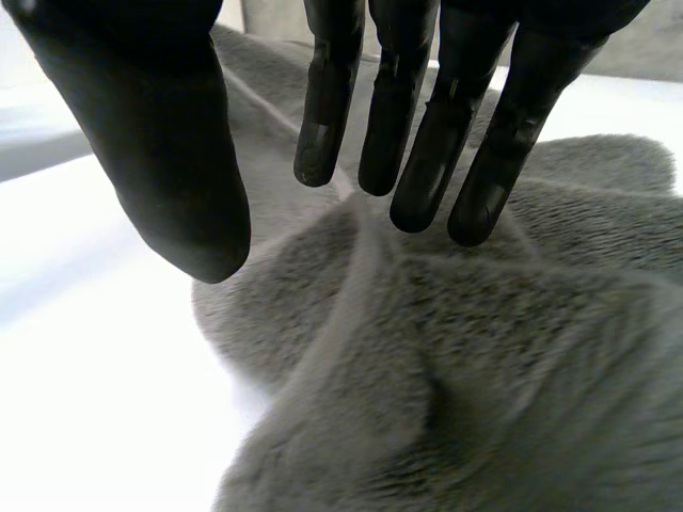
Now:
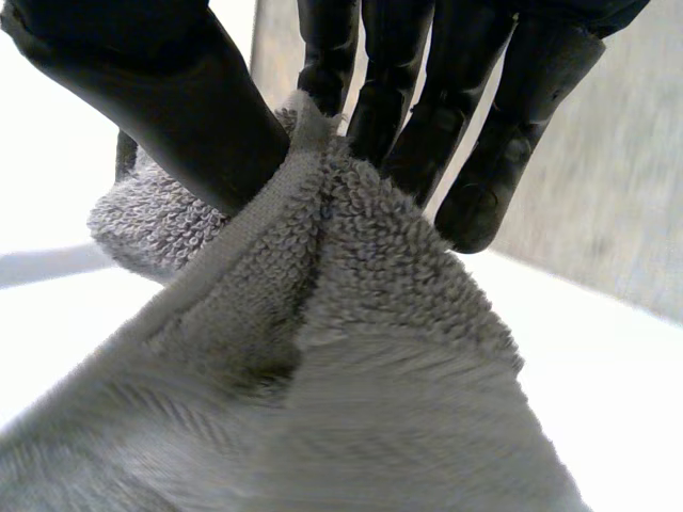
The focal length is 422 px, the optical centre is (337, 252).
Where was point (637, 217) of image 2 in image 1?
out of view
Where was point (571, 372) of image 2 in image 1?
[681, 139]
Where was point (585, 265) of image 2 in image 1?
[662, 50]
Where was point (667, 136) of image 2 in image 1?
out of view
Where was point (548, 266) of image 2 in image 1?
[615, 66]
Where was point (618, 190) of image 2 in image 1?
out of view
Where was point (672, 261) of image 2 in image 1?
out of view
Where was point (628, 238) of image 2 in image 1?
out of view
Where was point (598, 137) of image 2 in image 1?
out of view
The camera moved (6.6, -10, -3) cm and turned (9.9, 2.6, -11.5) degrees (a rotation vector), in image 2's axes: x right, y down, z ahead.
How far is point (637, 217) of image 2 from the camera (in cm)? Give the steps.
Match in image 1: out of view, so can't triangulate
Depth ≈ 58.9 cm
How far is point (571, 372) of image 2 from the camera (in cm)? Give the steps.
Match in image 1: (681, 139)
Lens distortion: small
Without the rotation = (681, 139) rotated by (-9.9, -2.6, 11.5) degrees = (653, 281)
Shift in y = 281 - 372 = -91 px
Pixels from centre = 281 - 252 = 29 px
Depth = (focal length * move down - pixels from centre * move ahead) / shift = (422 * (-10) - 29 * (-3)) / (-91) = (-4220 - (-87)) / (-91) = -4133 / (-91) = 45.4 cm
